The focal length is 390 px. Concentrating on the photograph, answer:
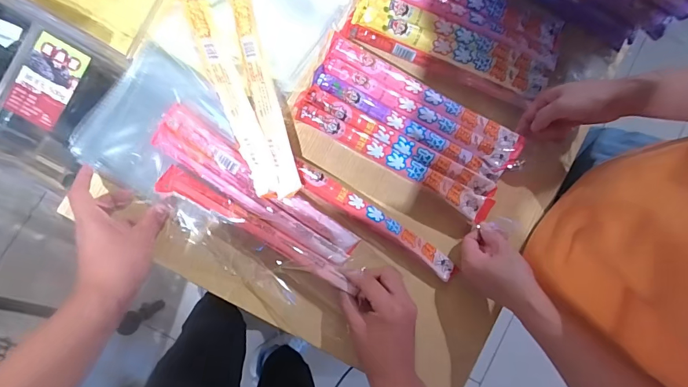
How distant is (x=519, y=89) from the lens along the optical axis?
0.522 m

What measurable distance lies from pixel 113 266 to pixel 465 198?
0.405 metres

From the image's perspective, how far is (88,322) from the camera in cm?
34.1

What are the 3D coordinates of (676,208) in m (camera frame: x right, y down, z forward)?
(0.297, 0.014, 0.350)

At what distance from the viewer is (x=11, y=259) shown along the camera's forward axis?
1183mm

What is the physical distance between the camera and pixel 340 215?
1.624 feet

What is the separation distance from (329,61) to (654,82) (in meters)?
0.362

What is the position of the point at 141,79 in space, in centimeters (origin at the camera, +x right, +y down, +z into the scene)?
(-24.8, -14.0, 47.9)

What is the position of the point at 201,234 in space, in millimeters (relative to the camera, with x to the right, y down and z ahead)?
(-175, 51, 480)

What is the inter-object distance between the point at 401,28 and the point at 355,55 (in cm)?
7.0

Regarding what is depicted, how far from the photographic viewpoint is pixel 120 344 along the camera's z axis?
1.176 meters

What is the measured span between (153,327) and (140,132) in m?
0.911

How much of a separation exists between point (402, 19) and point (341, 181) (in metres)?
0.219

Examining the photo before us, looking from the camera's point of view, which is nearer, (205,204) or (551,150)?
(205,204)

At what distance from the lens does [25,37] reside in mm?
533

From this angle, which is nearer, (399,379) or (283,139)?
(399,379)

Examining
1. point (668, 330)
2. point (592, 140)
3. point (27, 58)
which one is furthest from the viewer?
point (592, 140)

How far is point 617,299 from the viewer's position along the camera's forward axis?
406mm

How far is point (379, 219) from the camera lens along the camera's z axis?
500 mm

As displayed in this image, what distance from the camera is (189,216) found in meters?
0.480

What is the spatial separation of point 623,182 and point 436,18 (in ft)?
0.959

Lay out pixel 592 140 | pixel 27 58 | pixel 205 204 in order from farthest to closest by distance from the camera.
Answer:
pixel 592 140
pixel 27 58
pixel 205 204

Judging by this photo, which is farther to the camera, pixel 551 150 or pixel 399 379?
pixel 551 150
